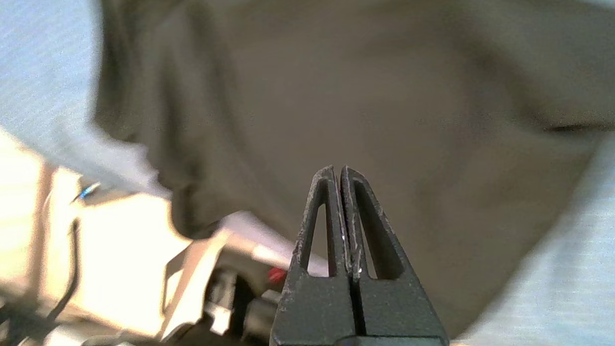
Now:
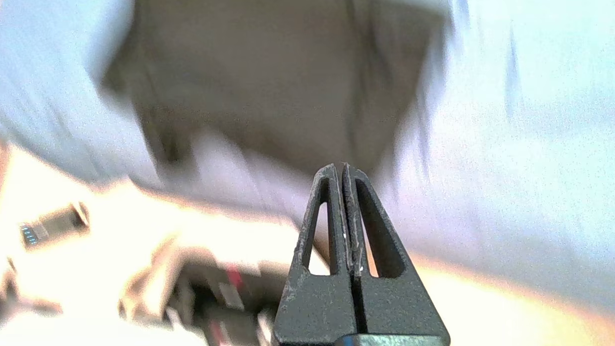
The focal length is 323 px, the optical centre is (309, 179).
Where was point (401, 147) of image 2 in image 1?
[539, 263]
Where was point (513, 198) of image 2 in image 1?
out of view
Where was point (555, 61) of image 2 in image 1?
out of view
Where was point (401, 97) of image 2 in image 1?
[558, 179]
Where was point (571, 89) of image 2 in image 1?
out of view
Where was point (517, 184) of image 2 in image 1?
out of view
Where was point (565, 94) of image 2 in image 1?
out of view
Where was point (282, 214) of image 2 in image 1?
hidden
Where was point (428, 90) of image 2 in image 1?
out of view
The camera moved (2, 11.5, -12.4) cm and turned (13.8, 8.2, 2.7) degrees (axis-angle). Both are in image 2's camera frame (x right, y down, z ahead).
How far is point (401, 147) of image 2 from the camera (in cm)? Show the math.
In image 1: (539, 263)
Lens distortion: small
Corrected for the turn = (539, 263) rotated by (-13.8, -8.2, -2.7) degrees = (497, 331)
Disparity in y = 331 - 147 = 184 px
Pixels from centre = 331 - 179 = 152 px
Depth = (focal length * move down - pixels from centre * move ahead) / disparity = (323 * 11.5 - 152 * (-12.4)) / 184 = (3714.5 - (-1884.8)) / 184 = 5599.3 / 184 = 30.4 cm
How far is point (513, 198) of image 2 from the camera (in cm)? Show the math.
In image 1: out of view, so can't triangulate
Depth by eye ≈ 28.1 cm
